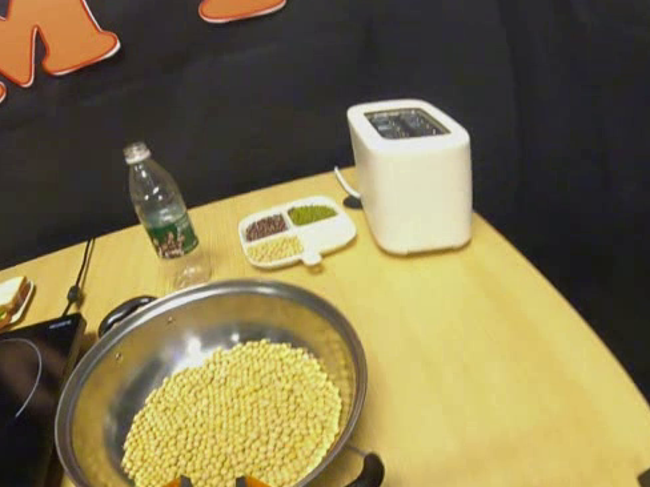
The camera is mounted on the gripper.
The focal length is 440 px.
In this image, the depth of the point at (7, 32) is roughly 551 mm.
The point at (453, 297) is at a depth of 462 mm.
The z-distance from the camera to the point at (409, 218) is 517 mm.
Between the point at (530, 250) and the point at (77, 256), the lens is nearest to the point at (77, 256).
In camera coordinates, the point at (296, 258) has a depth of 561 mm.
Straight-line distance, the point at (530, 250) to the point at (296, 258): 744 mm.
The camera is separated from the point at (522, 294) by 446 mm.
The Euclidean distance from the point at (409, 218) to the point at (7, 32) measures 801 mm.
